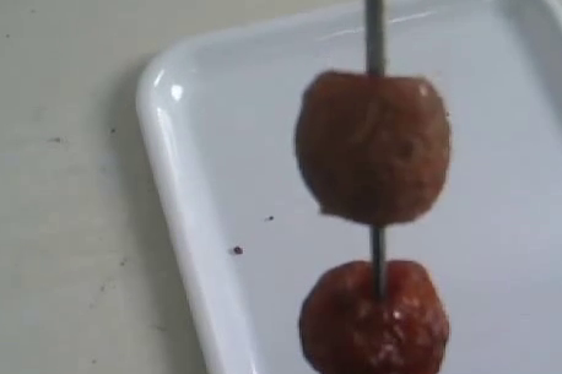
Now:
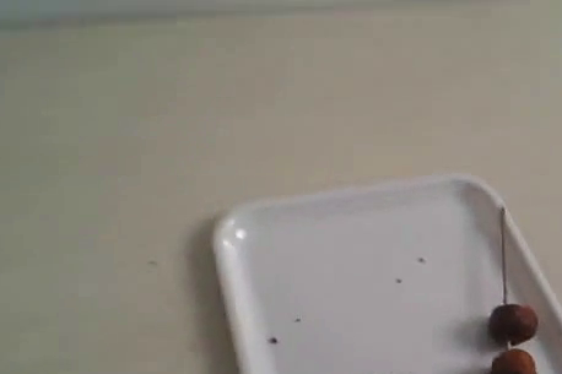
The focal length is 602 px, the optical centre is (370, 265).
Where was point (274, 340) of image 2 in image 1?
[237, 249]
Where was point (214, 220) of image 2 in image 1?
[138, 71]
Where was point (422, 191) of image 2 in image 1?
[443, 3]
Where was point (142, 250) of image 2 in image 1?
[39, 124]
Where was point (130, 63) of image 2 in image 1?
out of view
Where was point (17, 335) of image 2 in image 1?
out of view
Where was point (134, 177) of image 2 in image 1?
[16, 6]
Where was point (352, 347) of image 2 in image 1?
[348, 254]
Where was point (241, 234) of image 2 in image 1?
[175, 92]
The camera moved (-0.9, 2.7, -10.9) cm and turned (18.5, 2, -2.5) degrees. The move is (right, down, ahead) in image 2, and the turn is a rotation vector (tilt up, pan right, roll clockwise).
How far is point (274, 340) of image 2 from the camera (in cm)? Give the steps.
In image 1: (237, 249)
Lens distortion: small
Corrected for the turn = (237, 249) rotated by (-18.5, -2, 2.5) degrees = (205, 443)
Disparity in y = 443 - 340 = 103 px
Pixels from centre = 443 - 265 = 178 px
Depth = (focal length * move down - pixels from centre * move ahead) / disparity = (602 * 2.7 - 178 * (-10.9)) / 103 = (1625.4 - (-1940.2)) / 103 = 3565.6 / 103 = 34.6 cm
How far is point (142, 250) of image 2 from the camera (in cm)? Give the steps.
In image 1: (39, 124)
Lens distortion: small
Corrected for the turn = (39, 124) rotated by (-18.5, -2, 2.5) degrees = (22, 306)
Disparity in x = 22 - 142 = -120 px
Pixels from centre = 22 - 370 = -348 px
Depth = (focal length * move right - pixels from centre * move ahead) / disparity = (602 * (-0.9) - (-348) * (-10.9)) / (-120) = (-541.8 - 3793.2) / (-120) = -4335 / (-120) = 36.1 cm
